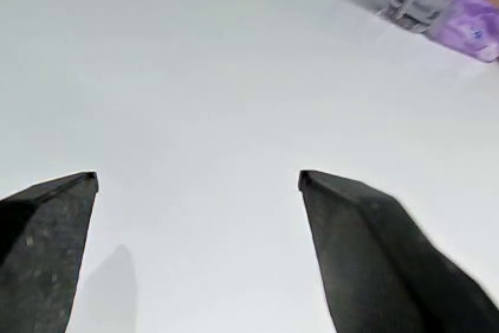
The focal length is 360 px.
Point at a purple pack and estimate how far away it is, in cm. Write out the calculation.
Location: (472, 21)
Opposite edges: (458, 51), (490, 4)
Size in the image = √((490 − 458)² + (51 − 4)²) = 57 px
Physical size ≈ 9.0 cm
Distance from the camera = focal length × physical size / size in the image = 360 × 9.0 / 57 = 56.8 cm
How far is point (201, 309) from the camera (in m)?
0.159
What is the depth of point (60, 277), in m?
0.079
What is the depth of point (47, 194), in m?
0.077
